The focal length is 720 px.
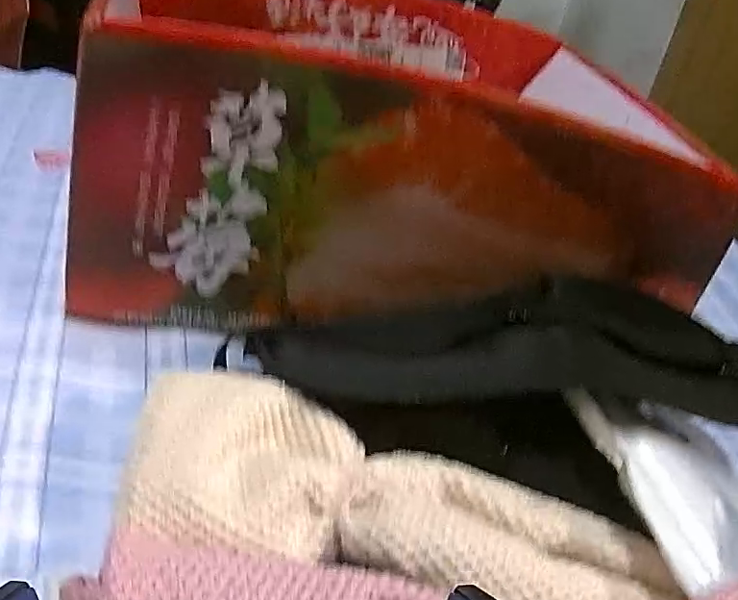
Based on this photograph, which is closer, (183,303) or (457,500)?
(457,500)

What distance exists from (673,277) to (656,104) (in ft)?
1.893

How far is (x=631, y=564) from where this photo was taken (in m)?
0.210

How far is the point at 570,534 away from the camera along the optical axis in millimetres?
214

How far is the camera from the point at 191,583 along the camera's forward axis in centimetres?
16.3

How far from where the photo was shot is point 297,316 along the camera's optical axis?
302 millimetres

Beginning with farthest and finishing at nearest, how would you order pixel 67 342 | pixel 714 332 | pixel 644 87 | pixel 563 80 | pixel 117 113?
pixel 644 87
pixel 563 80
pixel 714 332
pixel 67 342
pixel 117 113

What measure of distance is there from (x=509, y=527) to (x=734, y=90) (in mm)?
760

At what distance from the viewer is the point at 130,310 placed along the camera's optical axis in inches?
11.16

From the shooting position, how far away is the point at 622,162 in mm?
287

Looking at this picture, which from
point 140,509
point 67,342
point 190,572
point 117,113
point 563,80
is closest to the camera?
point 190,572

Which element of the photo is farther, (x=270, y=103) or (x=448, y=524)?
(x=270, y=103)

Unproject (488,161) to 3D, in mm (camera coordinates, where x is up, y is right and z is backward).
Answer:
(55, 47, -275)

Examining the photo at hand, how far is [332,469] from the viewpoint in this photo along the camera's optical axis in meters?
0.211

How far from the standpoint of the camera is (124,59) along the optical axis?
22.3 centimetres

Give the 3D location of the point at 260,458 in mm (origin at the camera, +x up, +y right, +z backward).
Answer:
(-46, -32, -206)

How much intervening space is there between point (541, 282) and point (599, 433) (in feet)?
0.286

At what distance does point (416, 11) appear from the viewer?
0.451m

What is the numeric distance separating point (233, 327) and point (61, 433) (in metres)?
0.091

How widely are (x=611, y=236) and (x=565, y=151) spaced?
0.051 metres

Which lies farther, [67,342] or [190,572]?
[67,342]

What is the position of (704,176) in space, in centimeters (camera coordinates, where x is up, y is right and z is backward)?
(6.1, 15.4, -29.9)

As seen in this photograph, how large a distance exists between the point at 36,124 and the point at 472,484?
0.368 metres
